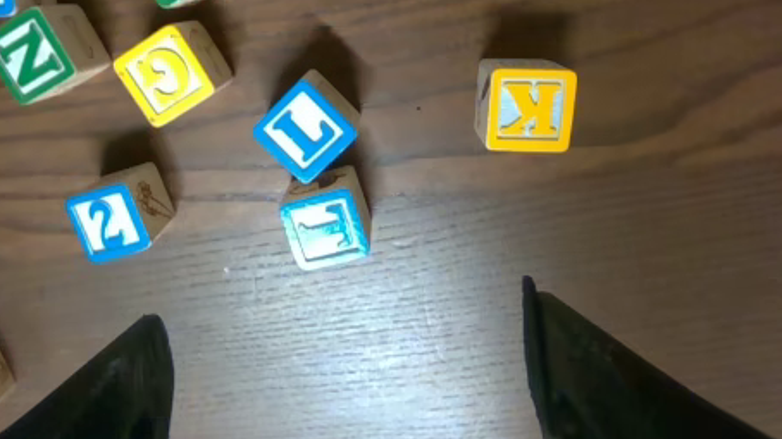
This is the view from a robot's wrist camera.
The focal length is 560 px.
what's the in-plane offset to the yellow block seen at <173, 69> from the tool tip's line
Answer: Left: 0.060 m, up: 0.010 m.
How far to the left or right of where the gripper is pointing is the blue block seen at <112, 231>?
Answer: Left: 0.091 m.
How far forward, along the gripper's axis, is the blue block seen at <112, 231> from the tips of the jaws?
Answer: About 0.123 m.
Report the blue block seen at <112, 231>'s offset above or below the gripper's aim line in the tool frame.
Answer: Down: 0.057 m.
